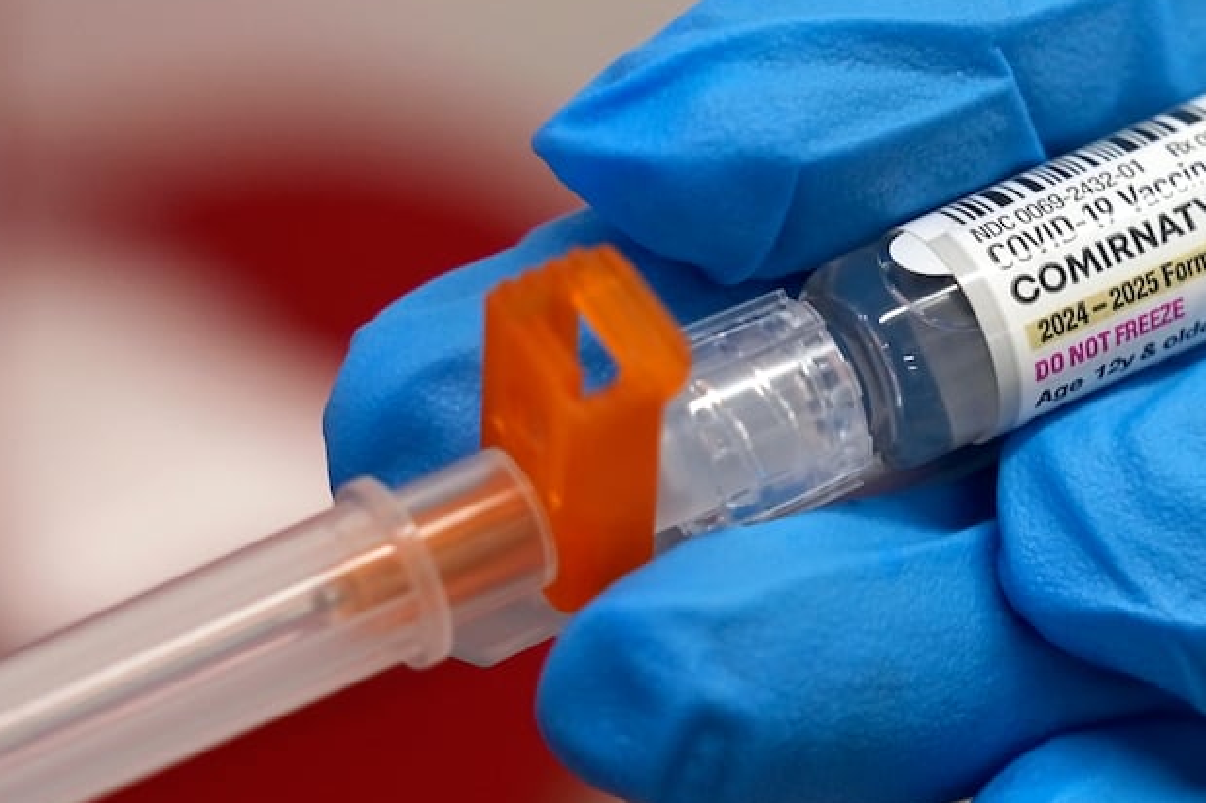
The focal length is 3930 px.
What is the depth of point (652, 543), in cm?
21.5
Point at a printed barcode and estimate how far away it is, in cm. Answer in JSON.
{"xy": [1076, 164], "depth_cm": 22.3}
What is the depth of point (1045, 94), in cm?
23.5
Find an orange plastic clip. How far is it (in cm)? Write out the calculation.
Pixel: (582, 413)
Edges: (572, 251), (598, 590)
Size in the image = sqrt((598 - 572)^2 + (590 - 251)^2) = 340 px
True size: about 1.8 cm
Depth = focal length * true size / size in the image = 3930 * 1.8 / 340 = 20.8 cm
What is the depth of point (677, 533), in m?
0.219
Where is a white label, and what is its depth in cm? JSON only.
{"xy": [1195, 220], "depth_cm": 22.1}
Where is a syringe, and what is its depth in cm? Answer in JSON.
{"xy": [800, 391], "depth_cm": 22.0}
